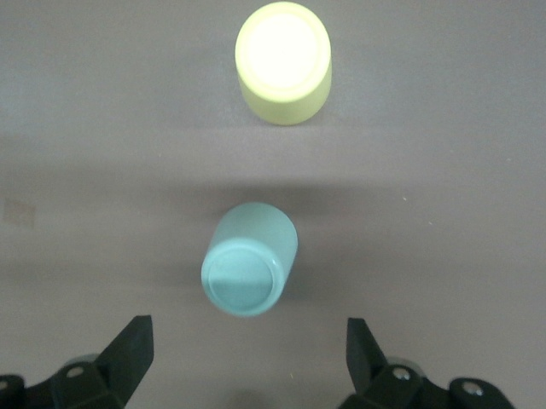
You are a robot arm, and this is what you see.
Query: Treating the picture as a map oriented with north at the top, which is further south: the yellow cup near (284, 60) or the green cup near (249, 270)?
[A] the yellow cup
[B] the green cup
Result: B
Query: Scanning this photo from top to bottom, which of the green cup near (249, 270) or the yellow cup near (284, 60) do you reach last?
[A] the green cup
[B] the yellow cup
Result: A
